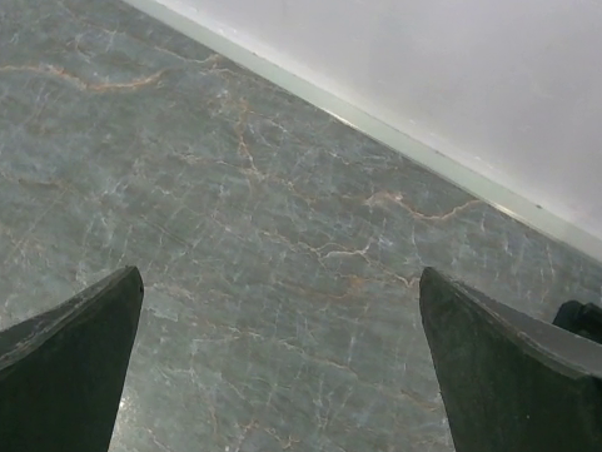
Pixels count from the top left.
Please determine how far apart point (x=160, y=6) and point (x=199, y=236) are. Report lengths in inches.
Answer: 11.6 in.
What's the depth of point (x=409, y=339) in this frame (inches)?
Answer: 15.8 in.
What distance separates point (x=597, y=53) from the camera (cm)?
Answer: 33.4 cm.
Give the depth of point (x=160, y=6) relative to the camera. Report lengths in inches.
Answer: 21.6 in.
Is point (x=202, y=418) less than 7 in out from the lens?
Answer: No.
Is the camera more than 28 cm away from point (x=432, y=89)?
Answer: Yes.
